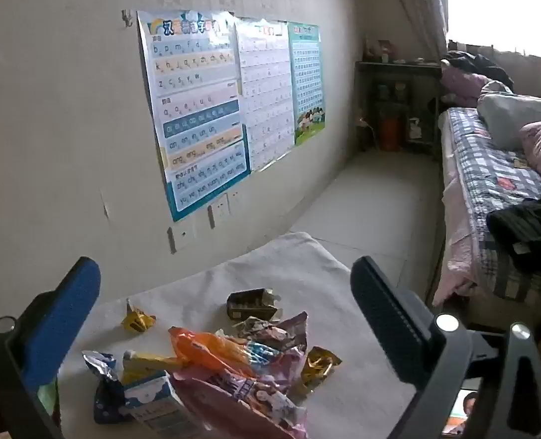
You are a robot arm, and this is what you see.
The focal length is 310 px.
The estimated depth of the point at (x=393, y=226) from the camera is 5 ft.
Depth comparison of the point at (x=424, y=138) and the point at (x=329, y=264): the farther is the point at (x=424, y=138).
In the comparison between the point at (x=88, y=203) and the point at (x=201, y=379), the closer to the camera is the point at (x=201, y=379).
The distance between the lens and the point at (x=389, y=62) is 7 ft.
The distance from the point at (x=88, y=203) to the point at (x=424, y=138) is 8 ft.
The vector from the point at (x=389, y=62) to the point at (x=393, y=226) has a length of 5 ft.
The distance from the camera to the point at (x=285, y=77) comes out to 4 ft.
